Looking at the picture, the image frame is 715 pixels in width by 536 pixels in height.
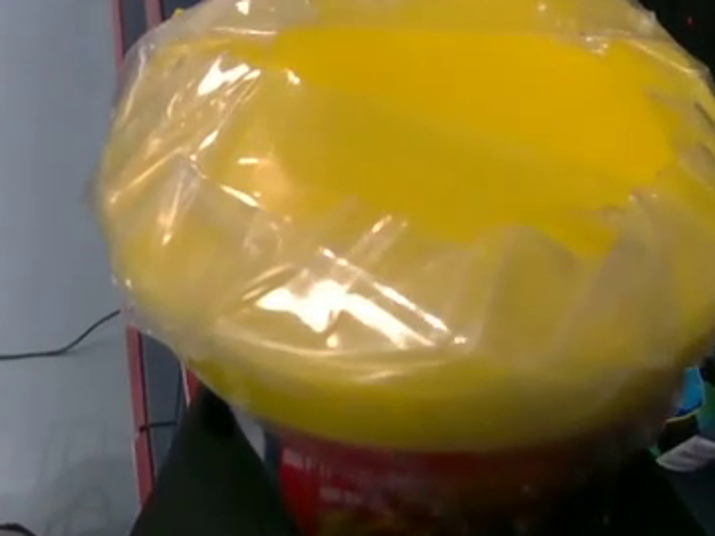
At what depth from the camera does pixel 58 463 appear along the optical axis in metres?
1.123

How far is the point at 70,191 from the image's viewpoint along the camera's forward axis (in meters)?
1.443

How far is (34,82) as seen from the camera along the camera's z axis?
161.7 cm

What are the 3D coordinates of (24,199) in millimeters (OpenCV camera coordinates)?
(-737, -151, 1405)

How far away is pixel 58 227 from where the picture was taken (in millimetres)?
1381

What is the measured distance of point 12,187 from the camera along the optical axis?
141.9cm

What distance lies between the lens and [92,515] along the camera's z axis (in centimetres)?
108.5

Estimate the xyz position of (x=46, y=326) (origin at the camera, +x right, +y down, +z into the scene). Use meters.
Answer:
(-0.610, 0.116, 1.247)

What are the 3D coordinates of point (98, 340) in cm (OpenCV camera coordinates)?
(-51.3, 14.5, 126.5)

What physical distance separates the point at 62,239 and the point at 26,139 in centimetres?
31.9

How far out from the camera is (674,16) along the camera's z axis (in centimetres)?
51.4

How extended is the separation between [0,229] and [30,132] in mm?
297

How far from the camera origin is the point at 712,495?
0.357 metres

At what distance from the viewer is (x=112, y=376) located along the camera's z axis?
1.229m
